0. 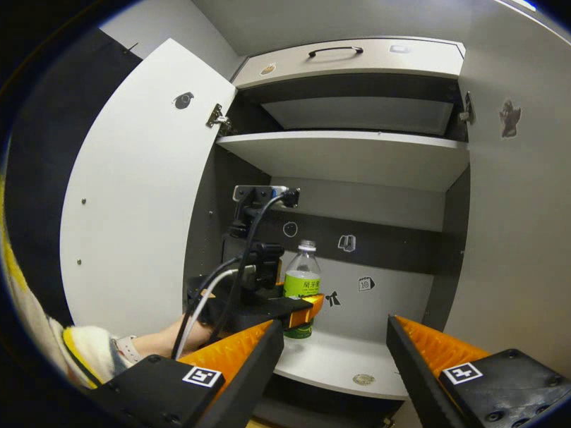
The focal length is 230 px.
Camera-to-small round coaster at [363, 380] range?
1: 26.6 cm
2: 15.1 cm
1: 26.6 cm
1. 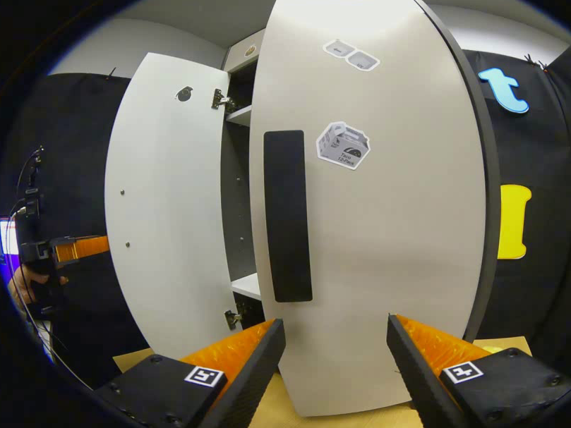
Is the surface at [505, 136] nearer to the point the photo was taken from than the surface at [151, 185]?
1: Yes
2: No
2: No
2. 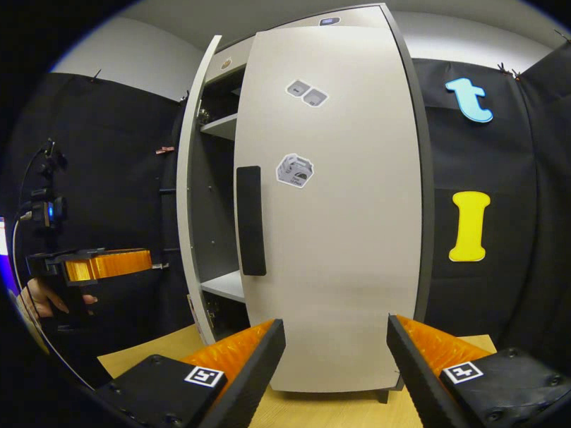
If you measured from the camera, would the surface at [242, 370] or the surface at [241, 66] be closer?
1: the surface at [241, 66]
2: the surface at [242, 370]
2: the surface at [242, 370]
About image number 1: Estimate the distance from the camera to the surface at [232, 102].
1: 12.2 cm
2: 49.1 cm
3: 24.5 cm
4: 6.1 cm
2: 49.1 cm
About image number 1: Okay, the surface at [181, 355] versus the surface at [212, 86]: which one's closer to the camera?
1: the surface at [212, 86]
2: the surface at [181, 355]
2: the surface at [181, 355]
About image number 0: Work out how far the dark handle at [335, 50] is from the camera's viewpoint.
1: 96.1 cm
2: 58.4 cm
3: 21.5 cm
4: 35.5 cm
4: 35.5 cm
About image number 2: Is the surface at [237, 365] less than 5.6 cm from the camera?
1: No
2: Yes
1: No
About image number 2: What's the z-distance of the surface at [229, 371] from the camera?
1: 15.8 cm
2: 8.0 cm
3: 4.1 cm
2: 8.0 cm
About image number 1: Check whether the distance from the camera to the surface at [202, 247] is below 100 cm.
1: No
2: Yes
2: Yes
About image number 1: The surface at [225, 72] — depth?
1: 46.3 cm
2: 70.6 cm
1: 46.3 cm
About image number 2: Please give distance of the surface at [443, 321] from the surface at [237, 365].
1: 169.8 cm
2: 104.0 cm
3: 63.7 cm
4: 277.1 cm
2: 104.0 cm
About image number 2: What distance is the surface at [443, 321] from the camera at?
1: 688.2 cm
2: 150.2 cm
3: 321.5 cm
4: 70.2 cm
4: 70.2 cm
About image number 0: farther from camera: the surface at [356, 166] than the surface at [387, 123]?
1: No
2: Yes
1: No
